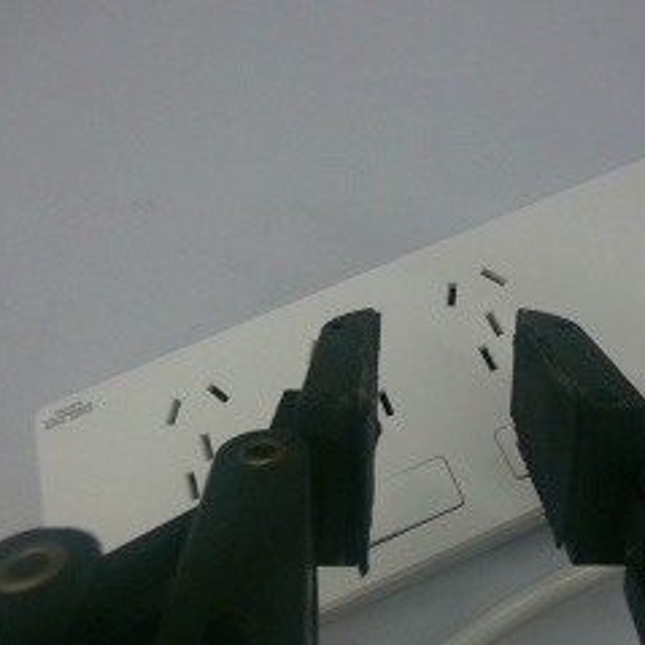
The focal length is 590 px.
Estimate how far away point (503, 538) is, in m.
0.151
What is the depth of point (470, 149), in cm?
23.5
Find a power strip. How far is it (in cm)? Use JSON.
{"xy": [616, 257], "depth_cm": 17.5}
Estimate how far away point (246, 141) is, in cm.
25.3
